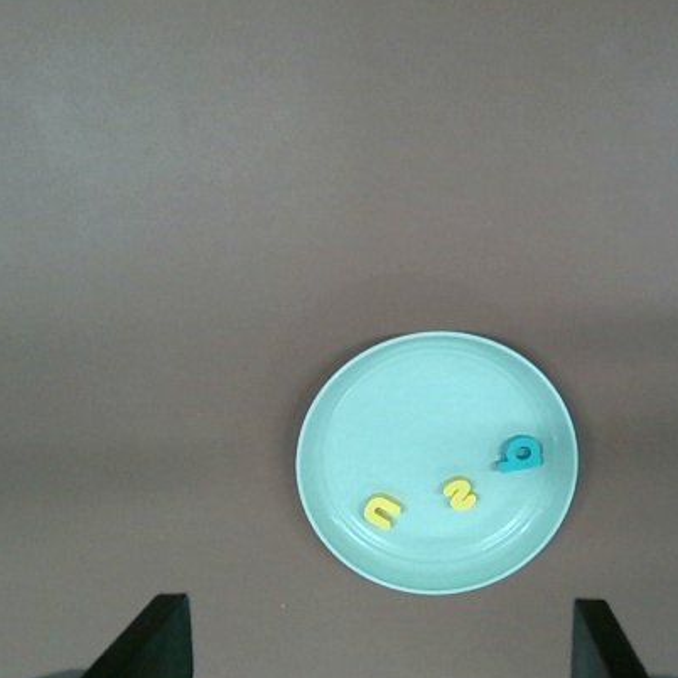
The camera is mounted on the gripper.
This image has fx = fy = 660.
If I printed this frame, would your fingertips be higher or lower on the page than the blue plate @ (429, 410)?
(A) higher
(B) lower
B
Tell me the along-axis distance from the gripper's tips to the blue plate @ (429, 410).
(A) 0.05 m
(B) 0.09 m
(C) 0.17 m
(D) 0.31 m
D
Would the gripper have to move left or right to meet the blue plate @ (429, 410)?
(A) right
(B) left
A
